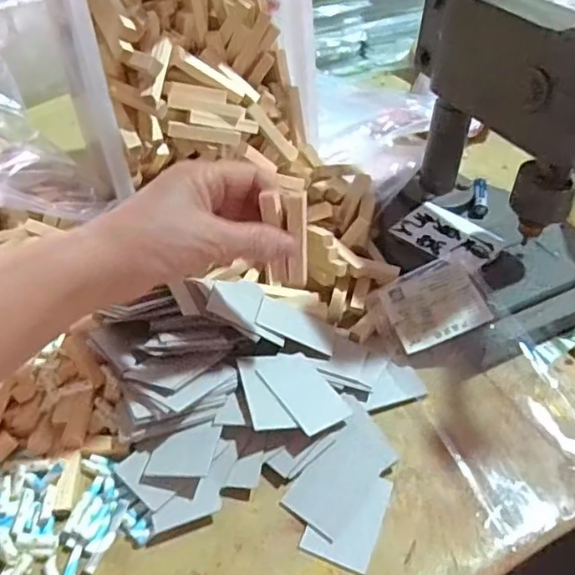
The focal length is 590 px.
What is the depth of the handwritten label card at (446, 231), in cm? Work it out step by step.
Endpoints: (405, 215), (494, 259)
True size ≈ 8.3 cm
Apparent size = √((494 - 405)² + (259 - 215)²) = 99 px
Distance = focal length × true size / apparent size = 590 × 8.3 / 99 = 49.5 cm
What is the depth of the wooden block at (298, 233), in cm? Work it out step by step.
Endpoints: (296, 193), (299, 288)
True size ≈ 5.9 cm
Apparent size = √((299 - 296)² + (288 - 193)²) = 95 px
Distance = focal length × true size / apparent size = 590 × 5.9 / 95 = 36.6 cm
